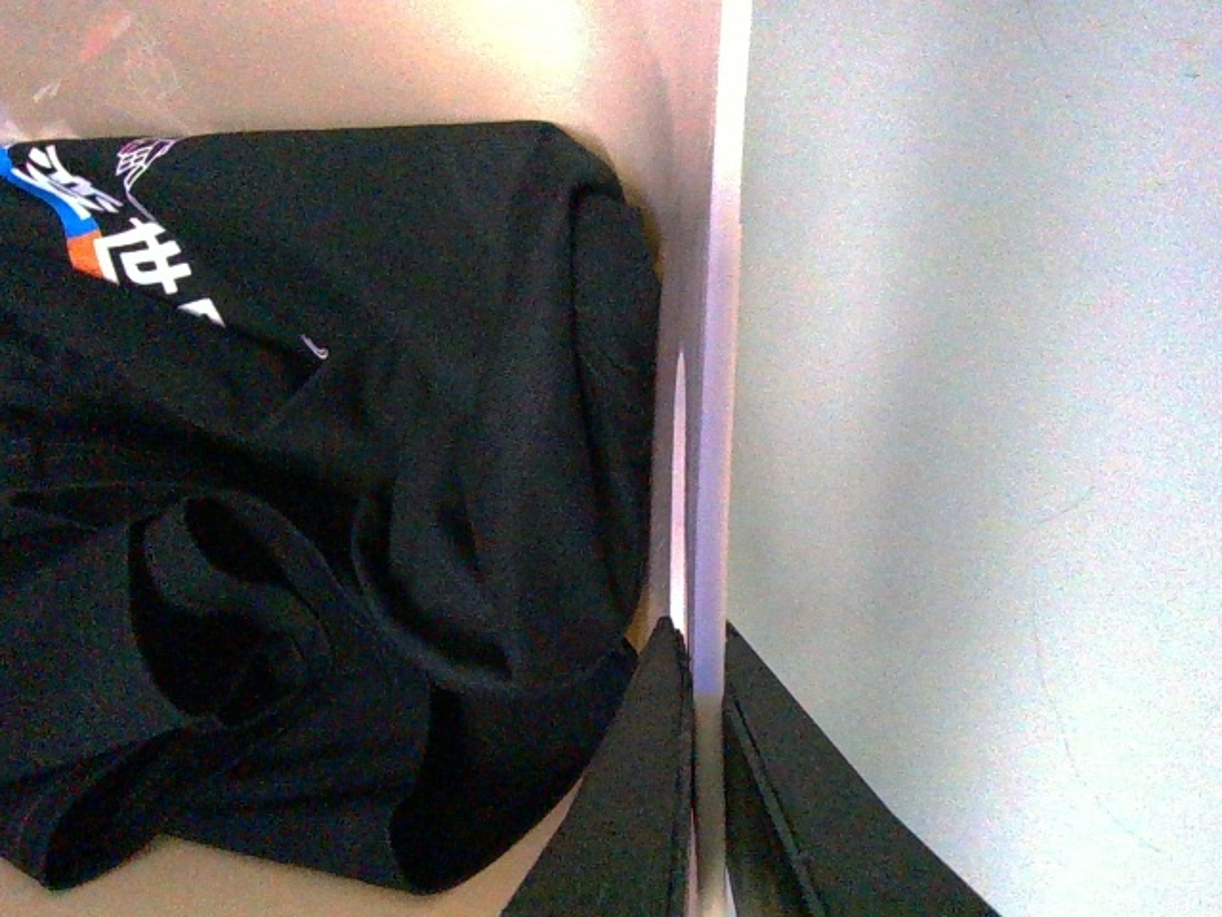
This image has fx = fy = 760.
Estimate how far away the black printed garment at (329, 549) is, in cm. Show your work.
Physical size ≈ 23.8 cm
Edges: (329, 132), (329, 870)
Size in the image = 870 − 132 = 738 px
Depth = focal length × physical size ÷ size in the image = 760 × 23.8 ÷ 738 = 24.5 cm
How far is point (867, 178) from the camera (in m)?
0.349
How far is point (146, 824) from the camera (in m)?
0.257
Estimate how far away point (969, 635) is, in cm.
33.9
